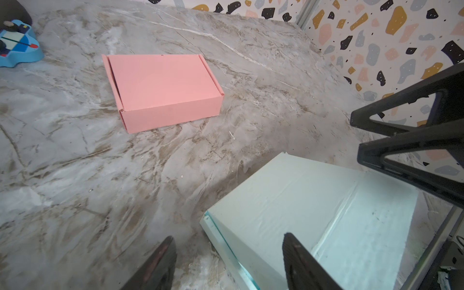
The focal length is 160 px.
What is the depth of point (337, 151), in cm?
35.3
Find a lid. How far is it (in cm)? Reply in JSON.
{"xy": [289, 200], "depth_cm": 16.3}
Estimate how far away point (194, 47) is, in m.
0.374
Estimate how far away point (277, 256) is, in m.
0.120
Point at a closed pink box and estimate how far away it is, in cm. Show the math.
Pixel: (163, 90)
Edge pixels: (114, 95), (213, 73)
Span in pixels = √((213 − 114)² + (95 − 73)²) = 101 px
True span ≈ 15.2 cm
Depth = focal length × true span / span in pixels = 160 × 15.2 / 101 = 24.1 cm
